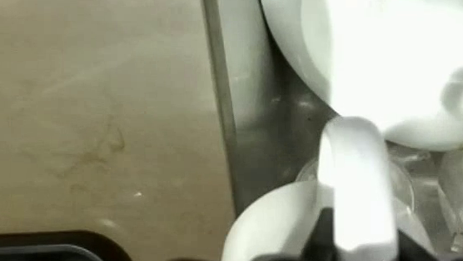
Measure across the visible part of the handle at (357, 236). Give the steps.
Physical size: about 1.5 cm
Endpoints: (334, 239), (396, 232)
Size in pixels = sqrt((396 - 334)^2 + (239 - 232)^2) = 62 px
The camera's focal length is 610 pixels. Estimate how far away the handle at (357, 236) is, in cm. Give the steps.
Depth = focal length * physical size / size in pixels = 610 * 1.5 / 62 = 14.8 cm
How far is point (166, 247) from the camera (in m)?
0.295
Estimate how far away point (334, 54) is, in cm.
37.2
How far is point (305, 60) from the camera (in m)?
0.382
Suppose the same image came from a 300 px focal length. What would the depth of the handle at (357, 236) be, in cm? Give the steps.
Depth = focal length * physical size / size in pixels = 300 * 1.5 / 62 = 7.3 cm
